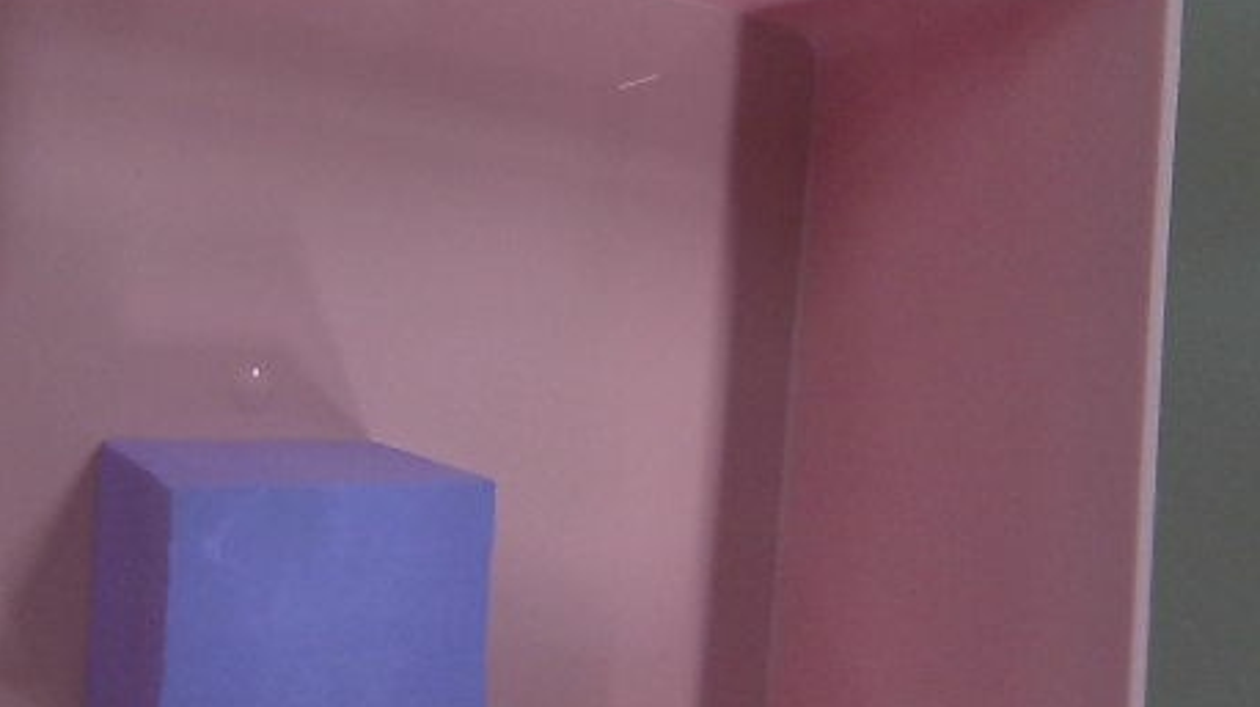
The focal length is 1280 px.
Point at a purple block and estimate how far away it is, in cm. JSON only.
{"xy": [290, 592], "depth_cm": 21.9}
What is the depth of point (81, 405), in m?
0.262
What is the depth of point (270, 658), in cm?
21.7
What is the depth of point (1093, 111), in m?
0.279
